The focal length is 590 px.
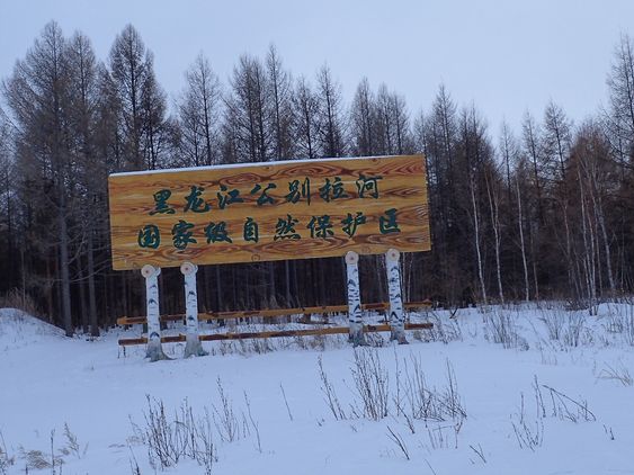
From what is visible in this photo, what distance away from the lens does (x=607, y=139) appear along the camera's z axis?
30703 mm

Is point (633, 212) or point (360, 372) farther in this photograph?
point (633, 212)

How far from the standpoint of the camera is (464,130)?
35.6m

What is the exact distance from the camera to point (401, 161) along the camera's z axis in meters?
12.6

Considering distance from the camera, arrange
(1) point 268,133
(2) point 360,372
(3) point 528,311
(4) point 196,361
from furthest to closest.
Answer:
1. (1) point 268,133
2. (3) point 528,311
3. (4) point 196,361
4. (2) point 360,372

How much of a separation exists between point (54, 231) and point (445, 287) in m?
17.7

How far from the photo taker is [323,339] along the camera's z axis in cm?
1277

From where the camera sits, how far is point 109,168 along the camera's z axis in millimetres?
23113

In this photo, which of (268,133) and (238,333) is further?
(268,133)

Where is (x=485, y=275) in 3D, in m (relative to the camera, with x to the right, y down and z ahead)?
(10.06, 2.25, 35.59)

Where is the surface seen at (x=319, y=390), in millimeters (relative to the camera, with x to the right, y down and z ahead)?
(24, 1811, 7006)

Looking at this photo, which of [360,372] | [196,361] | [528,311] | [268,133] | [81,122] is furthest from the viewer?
[268,133]

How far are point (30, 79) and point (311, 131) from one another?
12.4m

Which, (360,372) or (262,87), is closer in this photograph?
(360,372)

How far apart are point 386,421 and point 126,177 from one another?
30.6 ft

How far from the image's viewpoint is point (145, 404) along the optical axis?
764 cm

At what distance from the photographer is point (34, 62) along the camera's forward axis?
23.0m

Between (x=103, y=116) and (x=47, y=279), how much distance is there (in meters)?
6.88

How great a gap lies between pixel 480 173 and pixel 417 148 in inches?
163

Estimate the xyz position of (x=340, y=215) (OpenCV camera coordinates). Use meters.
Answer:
(0.50, -0.46, 12.50)

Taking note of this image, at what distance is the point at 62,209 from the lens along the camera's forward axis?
21889mm

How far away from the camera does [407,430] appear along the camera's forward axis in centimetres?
441

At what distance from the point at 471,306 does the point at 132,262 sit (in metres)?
17.4
